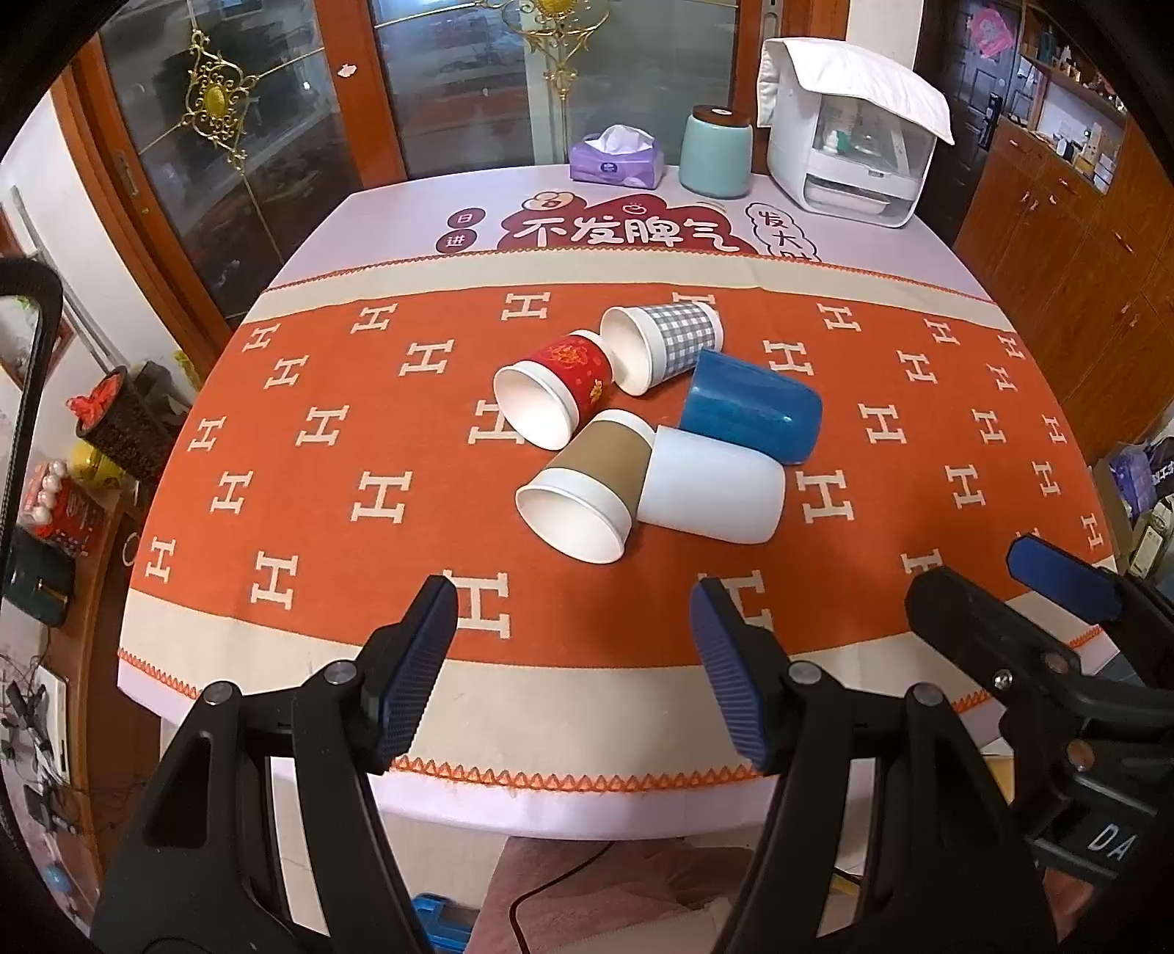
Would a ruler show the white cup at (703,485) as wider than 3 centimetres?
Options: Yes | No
Yes
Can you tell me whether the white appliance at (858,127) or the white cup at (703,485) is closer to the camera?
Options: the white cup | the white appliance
the white cup
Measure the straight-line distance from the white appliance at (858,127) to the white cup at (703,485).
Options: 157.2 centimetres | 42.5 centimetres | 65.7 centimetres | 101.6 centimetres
65.7 centimetres
